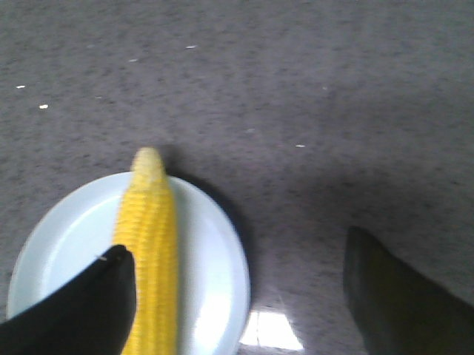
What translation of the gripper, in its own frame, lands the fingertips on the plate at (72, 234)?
left 13.6 cm, down 8.5 cm and forward 16.3 cm
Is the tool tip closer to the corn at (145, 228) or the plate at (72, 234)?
the corn
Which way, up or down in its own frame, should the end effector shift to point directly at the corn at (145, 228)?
down
